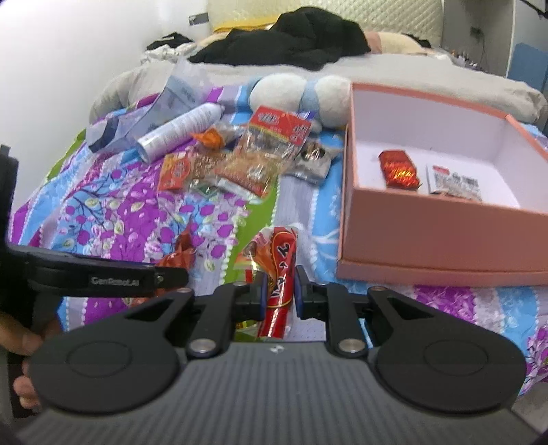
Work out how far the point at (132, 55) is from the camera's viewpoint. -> about 1306 millimeters
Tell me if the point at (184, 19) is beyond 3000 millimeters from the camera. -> no
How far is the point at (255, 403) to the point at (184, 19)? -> about 2323 millimeters
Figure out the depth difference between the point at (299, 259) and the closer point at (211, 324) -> about 199 millimeters
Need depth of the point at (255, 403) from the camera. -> about 38 millimeters
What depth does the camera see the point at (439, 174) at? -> about 355 millimeters
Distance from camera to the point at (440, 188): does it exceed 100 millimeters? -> yes
